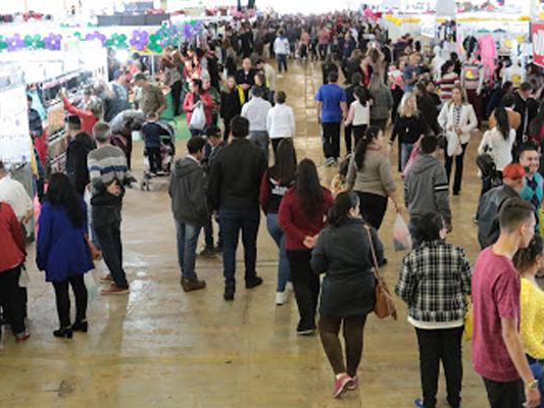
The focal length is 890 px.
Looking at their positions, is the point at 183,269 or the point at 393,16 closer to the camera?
the point at 183,269

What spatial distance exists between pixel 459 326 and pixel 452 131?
5875mm

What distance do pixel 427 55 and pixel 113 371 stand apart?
58.5 feet

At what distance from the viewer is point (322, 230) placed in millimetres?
5996

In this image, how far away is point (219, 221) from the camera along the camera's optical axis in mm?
7783

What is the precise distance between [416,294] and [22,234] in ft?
10.8

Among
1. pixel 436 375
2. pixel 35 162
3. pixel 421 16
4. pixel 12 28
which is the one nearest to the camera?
pixel 436 375

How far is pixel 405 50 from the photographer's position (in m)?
21.2

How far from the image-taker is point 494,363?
4.14 m

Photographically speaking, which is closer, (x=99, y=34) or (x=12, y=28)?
(x=99, y=34)

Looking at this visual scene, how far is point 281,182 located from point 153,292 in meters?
1.83

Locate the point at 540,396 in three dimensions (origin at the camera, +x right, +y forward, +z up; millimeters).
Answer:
(1296, 4265, -929)

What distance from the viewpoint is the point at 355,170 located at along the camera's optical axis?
772 centimetres

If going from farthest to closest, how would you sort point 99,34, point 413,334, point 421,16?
1. point 421,16
2. point 99,34
3. point 413,334

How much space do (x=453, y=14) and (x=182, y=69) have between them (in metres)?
7.65

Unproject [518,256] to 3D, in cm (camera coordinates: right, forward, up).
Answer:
(119, 428, -25)

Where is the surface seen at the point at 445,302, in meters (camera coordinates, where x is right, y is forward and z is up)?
(0.97, 4.95, -0.55)

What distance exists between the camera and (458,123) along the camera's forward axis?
1057 centimetres

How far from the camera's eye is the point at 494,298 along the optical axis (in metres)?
4.02

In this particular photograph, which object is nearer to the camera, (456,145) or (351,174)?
(351,174)

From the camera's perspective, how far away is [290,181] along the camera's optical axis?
7113mm

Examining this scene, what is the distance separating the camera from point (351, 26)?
38.2m

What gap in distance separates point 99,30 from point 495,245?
19181 mm
